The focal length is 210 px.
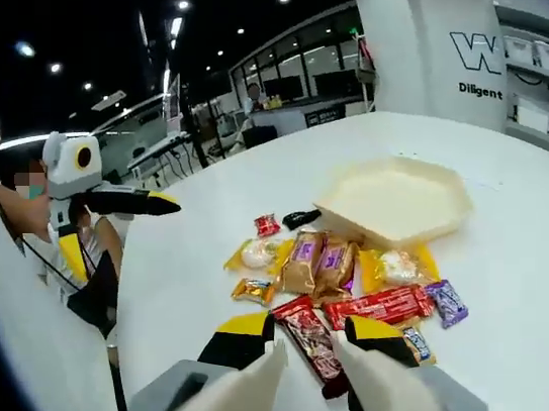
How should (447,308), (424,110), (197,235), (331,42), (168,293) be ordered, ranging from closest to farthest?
(447,308)
(168,293)
(197,235)
(424,110)
(331,42)

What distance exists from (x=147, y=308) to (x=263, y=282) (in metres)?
0.16

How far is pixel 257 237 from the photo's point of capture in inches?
10.87

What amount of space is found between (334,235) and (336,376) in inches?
5.97

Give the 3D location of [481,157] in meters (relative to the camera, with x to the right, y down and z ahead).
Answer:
(0.479, -0.129, 0.316)

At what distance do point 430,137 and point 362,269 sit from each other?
54.3 centimetres

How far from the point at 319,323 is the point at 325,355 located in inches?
1.09

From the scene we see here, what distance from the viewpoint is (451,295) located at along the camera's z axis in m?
0.12

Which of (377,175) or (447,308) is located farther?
(377,175)

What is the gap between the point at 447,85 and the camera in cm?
149.3

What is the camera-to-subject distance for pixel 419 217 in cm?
21.3

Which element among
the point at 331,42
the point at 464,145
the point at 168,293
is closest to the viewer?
the point at 168,293

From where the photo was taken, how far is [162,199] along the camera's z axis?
0.786 feet

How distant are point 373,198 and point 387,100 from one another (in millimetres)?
2473

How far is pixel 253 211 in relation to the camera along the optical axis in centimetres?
34.1

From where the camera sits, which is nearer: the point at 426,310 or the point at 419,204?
the point at 426,310

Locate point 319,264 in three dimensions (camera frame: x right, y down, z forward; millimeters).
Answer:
(42, 55, 190)

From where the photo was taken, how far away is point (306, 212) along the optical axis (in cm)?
27.9

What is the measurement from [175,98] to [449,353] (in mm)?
1002

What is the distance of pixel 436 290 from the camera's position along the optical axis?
0.13 m

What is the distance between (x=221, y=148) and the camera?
3.35 metres

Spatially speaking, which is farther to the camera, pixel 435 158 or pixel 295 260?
pixel 435 158

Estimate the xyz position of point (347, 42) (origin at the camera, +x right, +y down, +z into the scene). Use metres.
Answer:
(1.062, -2.731, 2.622)
